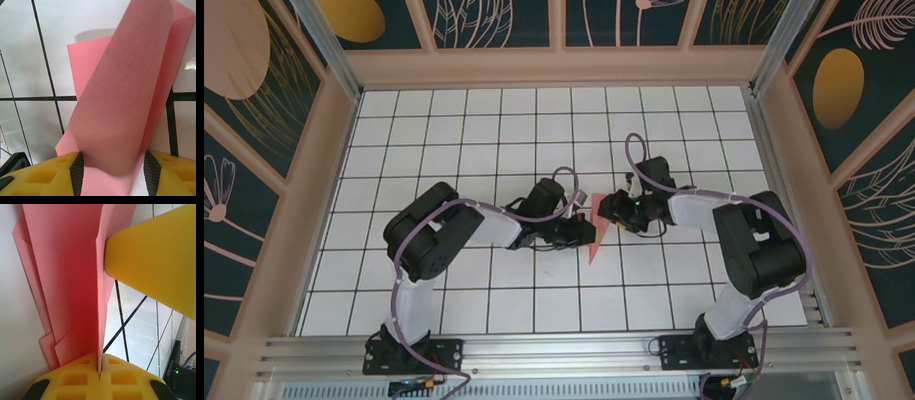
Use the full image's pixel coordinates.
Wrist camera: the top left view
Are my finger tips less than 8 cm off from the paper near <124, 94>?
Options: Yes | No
Yes
